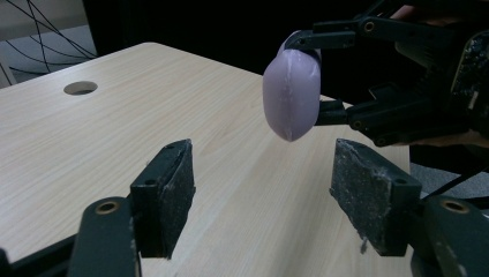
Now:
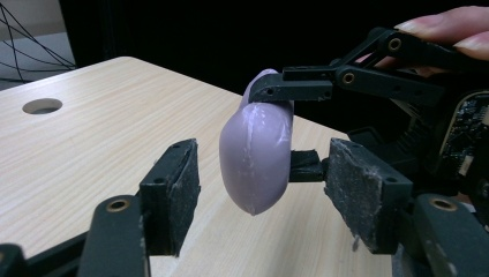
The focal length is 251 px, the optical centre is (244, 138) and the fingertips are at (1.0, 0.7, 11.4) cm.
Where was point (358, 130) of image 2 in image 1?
[379, 86]
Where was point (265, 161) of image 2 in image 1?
[301, 88]
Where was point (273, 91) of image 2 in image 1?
[305, 41]
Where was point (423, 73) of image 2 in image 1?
[437, 23]
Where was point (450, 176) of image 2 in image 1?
[461, 112]
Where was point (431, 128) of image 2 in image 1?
[444, 71]
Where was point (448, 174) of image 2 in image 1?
[459, 111]
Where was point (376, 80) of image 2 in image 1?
[393, 27]
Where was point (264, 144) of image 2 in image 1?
[300, 74]
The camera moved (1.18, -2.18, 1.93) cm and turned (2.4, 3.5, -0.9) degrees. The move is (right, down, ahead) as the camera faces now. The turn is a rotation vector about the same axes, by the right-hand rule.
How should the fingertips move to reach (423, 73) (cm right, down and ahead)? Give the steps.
Same point in image 1: (437, 23)
Lens distortion: small
Without the rotation = (437, 23) rotated by (-2.4, -3.5, 0.9) degrees = (412, 43)
Parallax in y = 43 - 73 = -30 px
Pixels from centre = 43 - 138 = -95 px
Depth = (focal length * move down - pixels from centre * move ahead) / parallax = (251 * (-2.18) - (-95) * 1.93) / (-30) = (-547.18 - (-183.35)) / (-30) = -363.83 / (-30) = 12.1 cm
Right of the camera = (x - centre x) * depth / focal length = (423 - 244) * 12.1 / 251 = 8.6 cm
Down from the camera = (y - centre y) * depth / focal length = (73 - 138) * 12.1 / 251 = -3.1 cm
Offset = (right, down, depth) - fingertips = (8.6, -3.1, 12.1) - (1.0, 0.7, 11.4) = (7.6, -3.8, 0.7) cm
Is that point where the fingertips would close? no
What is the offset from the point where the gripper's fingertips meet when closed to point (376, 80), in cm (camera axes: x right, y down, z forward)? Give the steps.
Same point in image 1: (393, 27)
Lens distortion: small
Without the rotation = (393, 27) rotated by (-2.4, -3.5, 0.9) degrees = (372, 45)
Parallax in y = 45 - 80 = -35 px
Pixels from centre = 45 - 138 = -93 px
Depth = (focal length * move down - pixels from centre * move ahead) / parallax = (251 * (-2.18) - (-93) * 1.93) / (-35) = (-547.18 - (-179.49)) / (-35) = -367.69 / (-35) = 10.5 cm
Right of the camera = (x - centre x) * depth / focal length = (376 - 244) * 10.5 / 251 = 5.5 cm
Down from the camera = (y - centre y) * depth / focal length = (80 - 138) * 10.5 / 251 = -2.4 cm
Offset = (right, down, depth) - fingertips = (5.5, -2.4, 10.5) - (1.0, 0.7, 11.4) = (4.5, -3.1, -0.9) cm
Is that point where the fingertips would close? no
